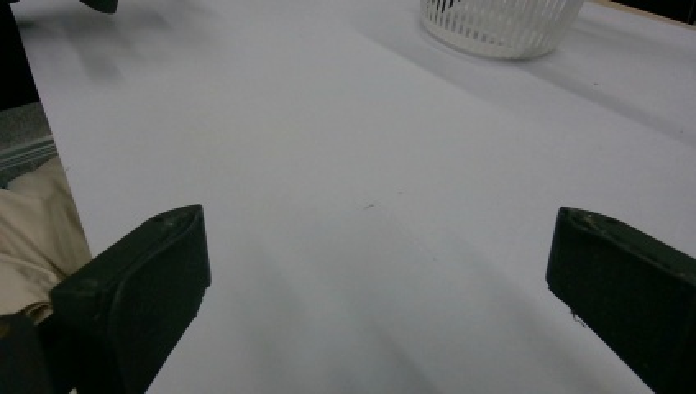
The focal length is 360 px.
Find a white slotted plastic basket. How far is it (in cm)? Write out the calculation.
Pixel: (506, 28)
Opposite edges: (429, 29), (567, 29)
Span in pixels = 567 - 429 = 138 px
Actual span ≈ 10.6 cm
Depth = focal length * actual span / span in pixels = 360 * 10.6 / 138 = 27.7 cm
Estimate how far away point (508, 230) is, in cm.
17.0
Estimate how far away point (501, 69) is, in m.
0.278
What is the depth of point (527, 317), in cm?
14.0
